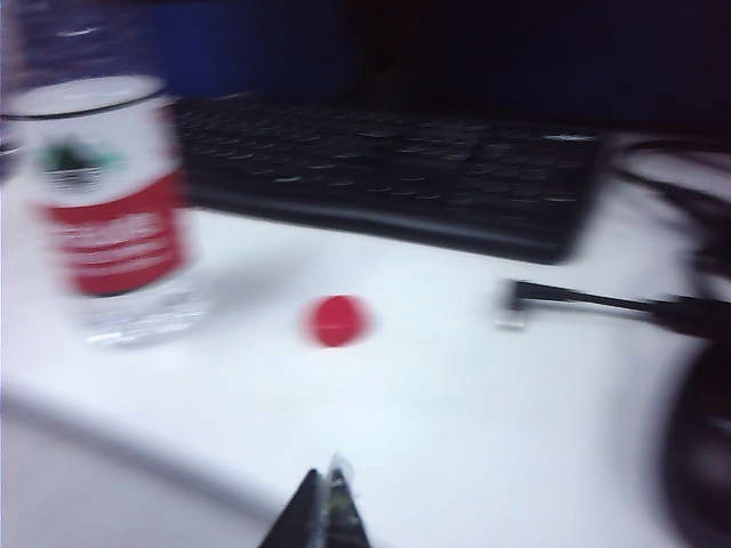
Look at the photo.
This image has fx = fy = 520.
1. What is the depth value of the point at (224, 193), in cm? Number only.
40.5
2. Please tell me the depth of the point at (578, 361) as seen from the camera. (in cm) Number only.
25.0
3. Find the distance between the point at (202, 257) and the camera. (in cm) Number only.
35.4
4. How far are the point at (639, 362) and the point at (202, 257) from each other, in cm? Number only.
26.9
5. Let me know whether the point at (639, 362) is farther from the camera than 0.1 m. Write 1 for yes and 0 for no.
1
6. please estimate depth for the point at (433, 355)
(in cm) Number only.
26.0
